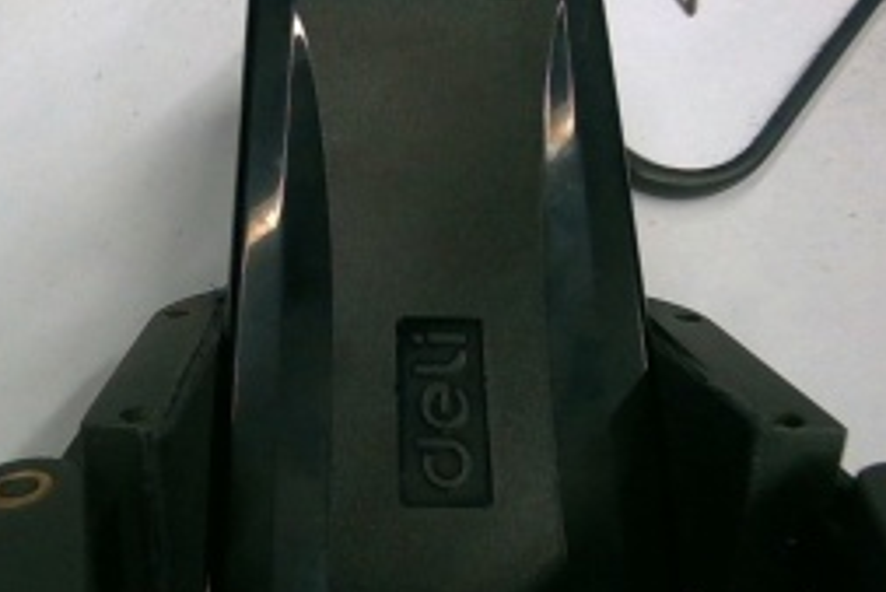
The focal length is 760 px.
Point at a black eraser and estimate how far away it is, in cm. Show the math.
Location: (428, 355)
Edge pixels: (232, 341), (642, 341)
Size in the image = 642 - 232 = 410 px
True size ≈ 4.3 cm
Distance from the camera = focal length × true size / size in the image = 760 × 4.3 / 410 = 8.0 cm
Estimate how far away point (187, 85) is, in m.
0.138
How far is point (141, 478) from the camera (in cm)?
6.5
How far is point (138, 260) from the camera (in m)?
0.126
